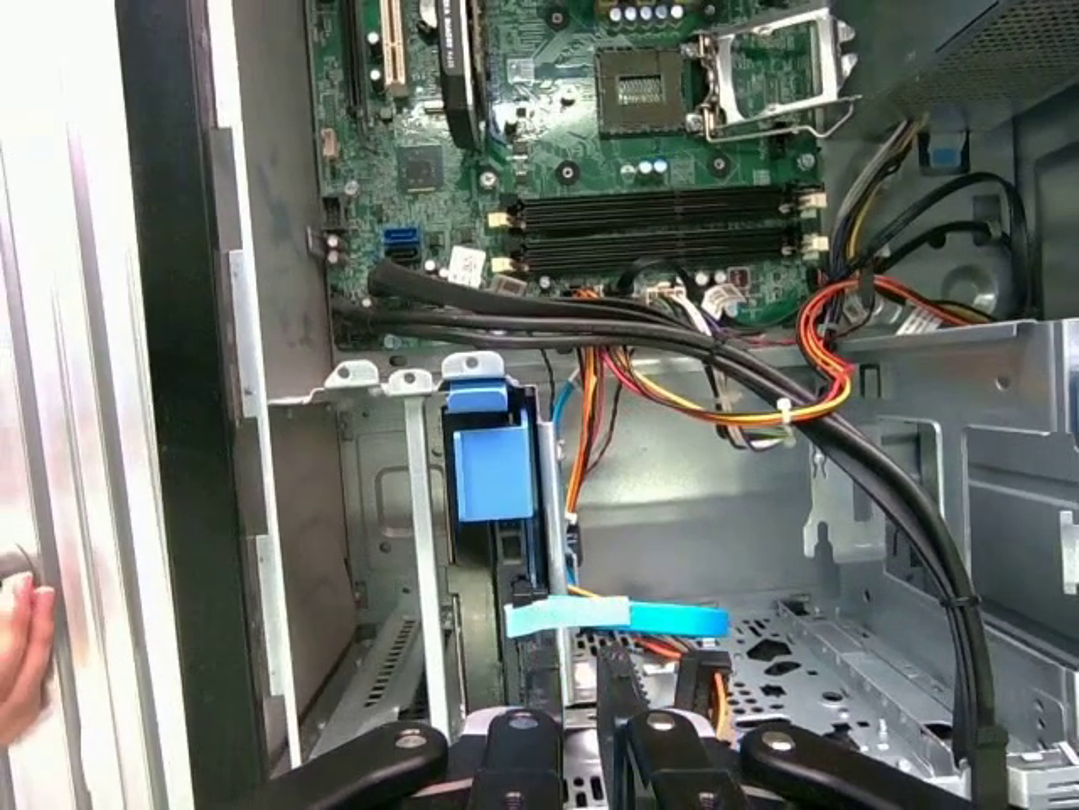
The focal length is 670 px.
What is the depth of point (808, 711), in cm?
25.0
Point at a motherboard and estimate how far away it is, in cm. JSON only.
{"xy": [511, 147], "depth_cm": 32.5}
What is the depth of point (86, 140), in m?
0.336
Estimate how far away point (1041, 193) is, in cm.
32.7
